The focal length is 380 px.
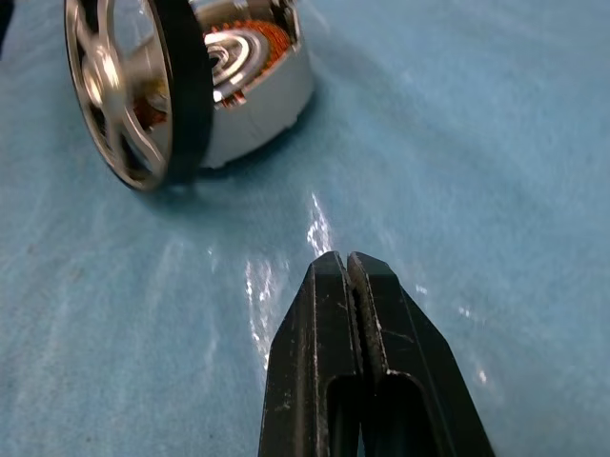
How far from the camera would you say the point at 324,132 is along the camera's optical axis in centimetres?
16.3

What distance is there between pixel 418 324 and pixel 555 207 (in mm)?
81

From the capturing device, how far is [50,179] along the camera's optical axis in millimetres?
197

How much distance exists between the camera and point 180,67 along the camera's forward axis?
0.114 m

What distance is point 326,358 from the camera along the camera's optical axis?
6.0 cm

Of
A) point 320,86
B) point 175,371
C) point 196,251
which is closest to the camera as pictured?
point 175,371

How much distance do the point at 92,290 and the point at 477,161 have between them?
15.4cm

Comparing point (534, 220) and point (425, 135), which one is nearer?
point (534, 220)

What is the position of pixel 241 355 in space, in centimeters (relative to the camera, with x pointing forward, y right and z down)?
(11.8, -1.9, 4.0)

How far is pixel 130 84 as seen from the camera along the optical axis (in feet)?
0.447

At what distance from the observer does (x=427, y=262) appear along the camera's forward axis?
0.391 feet

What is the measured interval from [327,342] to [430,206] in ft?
0.270

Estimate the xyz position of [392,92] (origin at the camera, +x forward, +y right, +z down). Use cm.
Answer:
(16.6, 4.0, -6.1)

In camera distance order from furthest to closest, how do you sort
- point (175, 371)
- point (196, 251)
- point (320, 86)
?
point (320, 86) > point (196, 251) > point (175, 371)

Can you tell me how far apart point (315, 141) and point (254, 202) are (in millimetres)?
38

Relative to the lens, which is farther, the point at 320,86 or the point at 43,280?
the point at 320,86

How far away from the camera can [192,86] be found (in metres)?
0.117

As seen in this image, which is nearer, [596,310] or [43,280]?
[596,310]

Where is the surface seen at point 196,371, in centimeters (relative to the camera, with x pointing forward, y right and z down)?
(11.9, -3.3, 4.5)

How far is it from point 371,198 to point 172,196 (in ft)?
0.286

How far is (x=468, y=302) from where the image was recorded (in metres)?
0.109

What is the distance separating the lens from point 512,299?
0.107 metres

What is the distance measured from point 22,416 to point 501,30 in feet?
0.815
